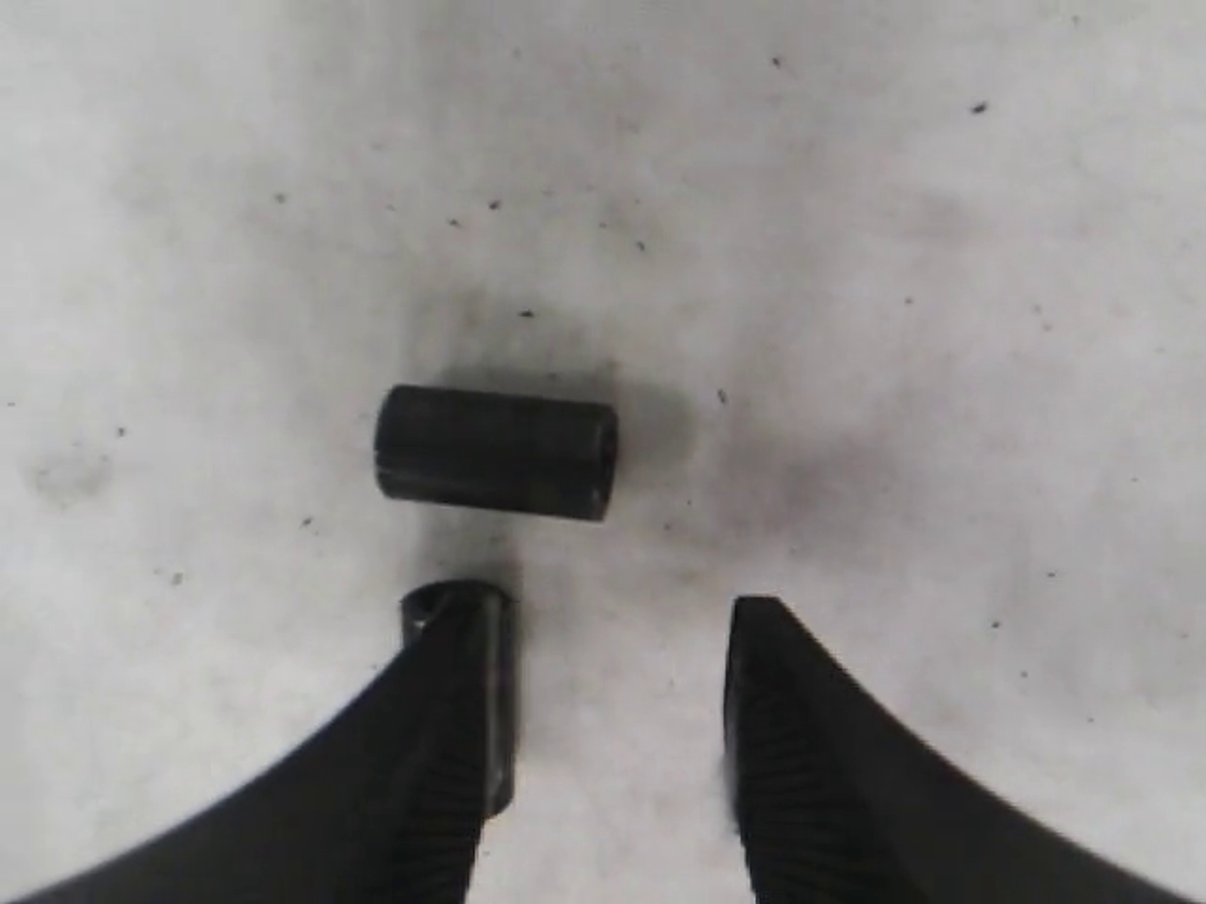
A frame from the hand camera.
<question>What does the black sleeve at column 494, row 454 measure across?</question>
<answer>approximately 18 millimetres</answer>
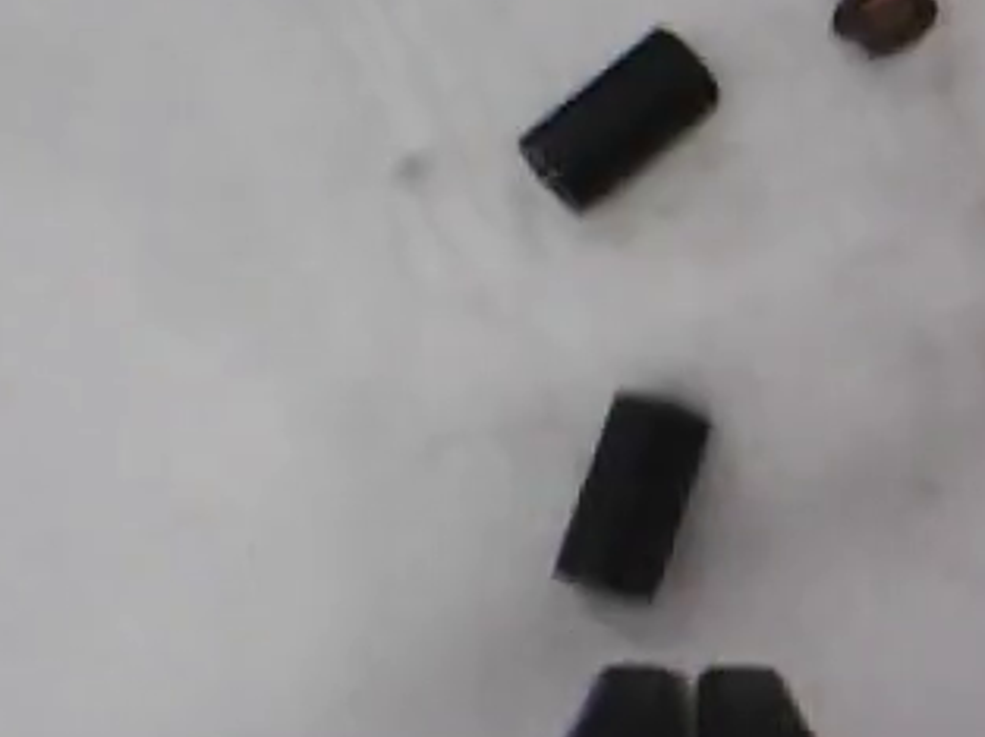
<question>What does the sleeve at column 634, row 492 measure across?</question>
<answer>approximately 18 millimetres</answer>
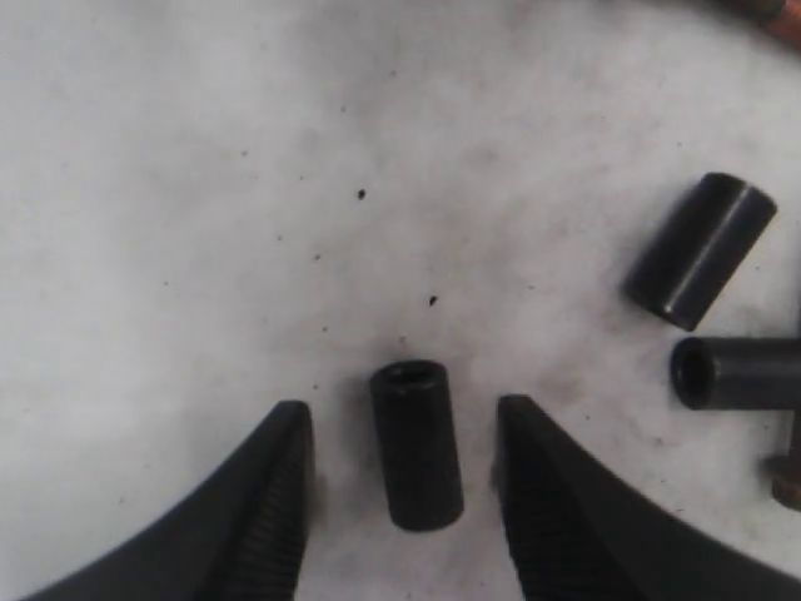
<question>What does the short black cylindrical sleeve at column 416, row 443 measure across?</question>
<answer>approximately 17 millimetres</answer>
